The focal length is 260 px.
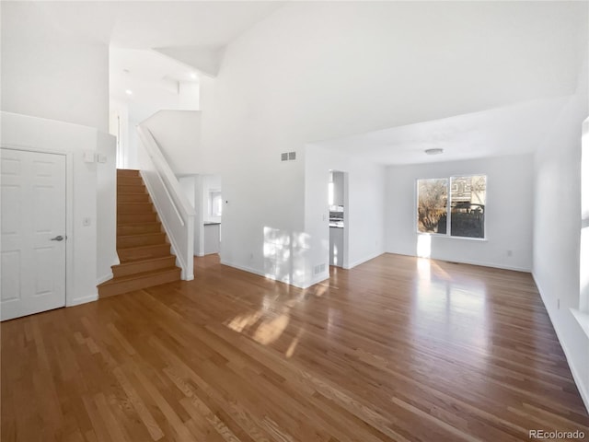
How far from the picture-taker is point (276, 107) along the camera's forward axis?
15.5 feet

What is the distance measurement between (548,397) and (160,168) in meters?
6.76

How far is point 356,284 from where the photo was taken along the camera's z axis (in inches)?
187

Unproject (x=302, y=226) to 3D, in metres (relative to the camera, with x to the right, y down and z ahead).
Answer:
(0.14, 0.09, 4.48)

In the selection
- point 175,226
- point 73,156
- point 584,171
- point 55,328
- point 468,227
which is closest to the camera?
point 584,171

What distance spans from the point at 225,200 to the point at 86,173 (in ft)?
8.85

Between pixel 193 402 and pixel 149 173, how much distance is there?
5.91 meters

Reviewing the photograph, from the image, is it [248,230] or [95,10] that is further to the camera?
[248,230]

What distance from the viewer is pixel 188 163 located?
6785 mm

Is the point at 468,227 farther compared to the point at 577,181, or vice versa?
the point at 468,227

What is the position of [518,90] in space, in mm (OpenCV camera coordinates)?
(2235, -1299, 2559)

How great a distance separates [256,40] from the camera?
5039 millimetres

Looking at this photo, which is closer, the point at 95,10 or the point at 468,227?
the point at 95,10

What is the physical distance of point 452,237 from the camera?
638cm

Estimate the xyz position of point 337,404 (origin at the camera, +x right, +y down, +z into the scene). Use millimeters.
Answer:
(317, 1361, 1901)

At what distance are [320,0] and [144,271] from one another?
17.7 ft

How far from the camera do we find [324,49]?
3941 millimetres

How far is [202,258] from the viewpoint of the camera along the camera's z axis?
271 inches

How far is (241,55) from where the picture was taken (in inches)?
212

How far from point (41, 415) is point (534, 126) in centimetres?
581

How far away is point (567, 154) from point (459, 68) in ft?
4.55

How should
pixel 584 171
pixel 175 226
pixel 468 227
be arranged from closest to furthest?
pixel 584 171 < pixel 175 226 < pixel 468 227

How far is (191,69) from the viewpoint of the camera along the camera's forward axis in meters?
5.64
